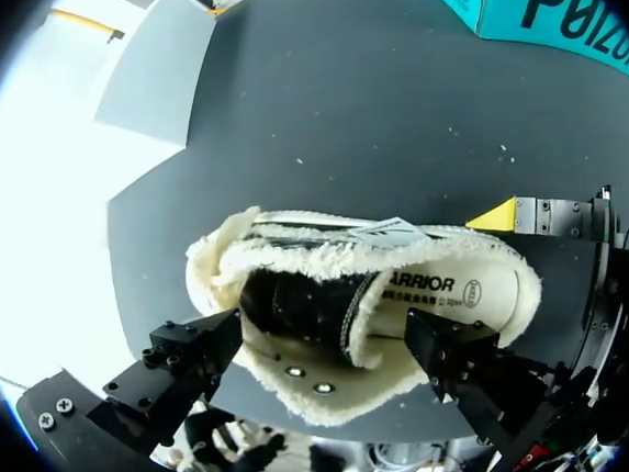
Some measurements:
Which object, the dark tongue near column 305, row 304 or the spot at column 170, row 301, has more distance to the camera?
spot at column 170, row 301
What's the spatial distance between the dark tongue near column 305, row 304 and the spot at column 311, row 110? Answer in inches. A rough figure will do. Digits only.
6
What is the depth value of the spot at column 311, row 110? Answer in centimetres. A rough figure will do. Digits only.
19
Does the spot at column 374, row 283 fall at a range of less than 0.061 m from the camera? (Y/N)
N
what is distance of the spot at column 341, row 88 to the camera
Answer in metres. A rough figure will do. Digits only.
0.17
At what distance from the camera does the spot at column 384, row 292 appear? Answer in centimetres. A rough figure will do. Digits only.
14
